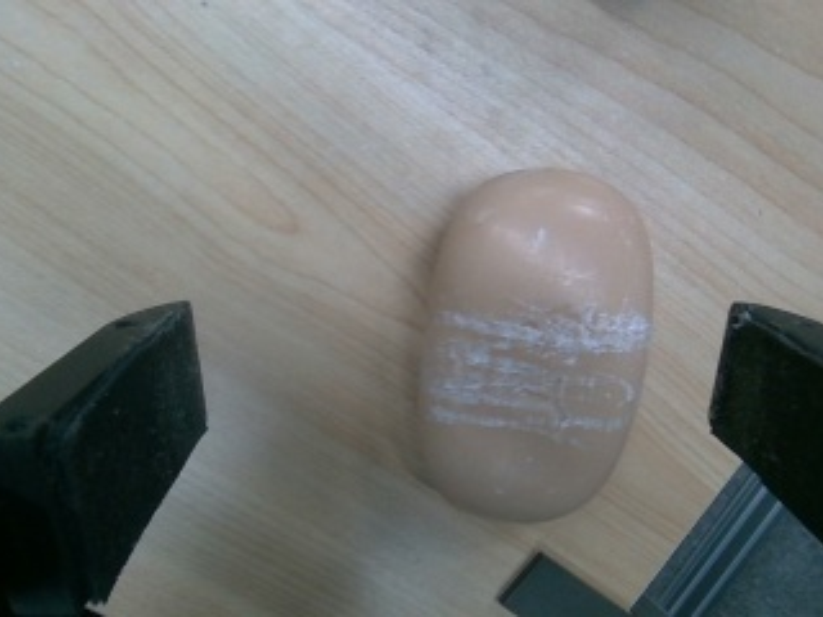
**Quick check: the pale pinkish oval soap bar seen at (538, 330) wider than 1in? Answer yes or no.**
Yes.

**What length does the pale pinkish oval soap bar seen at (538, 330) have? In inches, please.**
3.5in.

